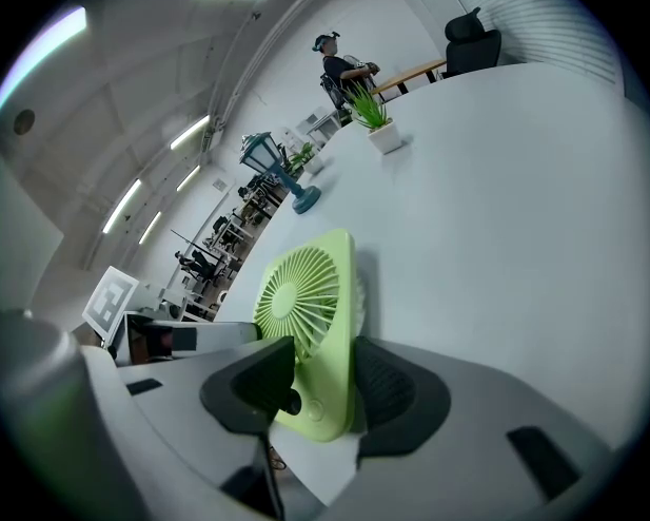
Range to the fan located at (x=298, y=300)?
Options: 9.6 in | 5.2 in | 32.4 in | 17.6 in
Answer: 5.2 in
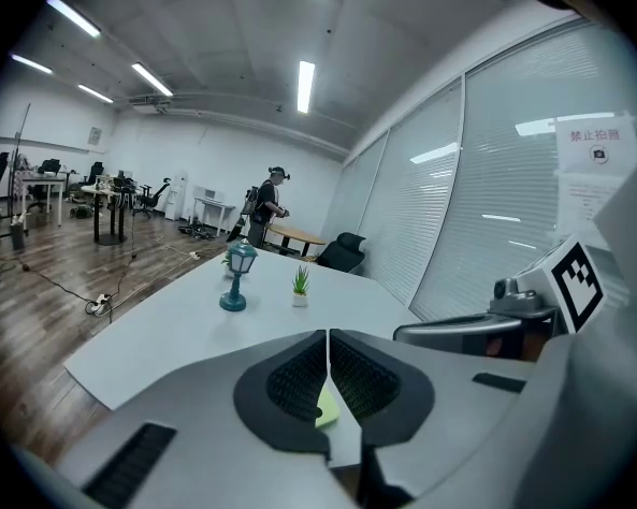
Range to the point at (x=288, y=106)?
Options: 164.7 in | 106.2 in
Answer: 106.2 in
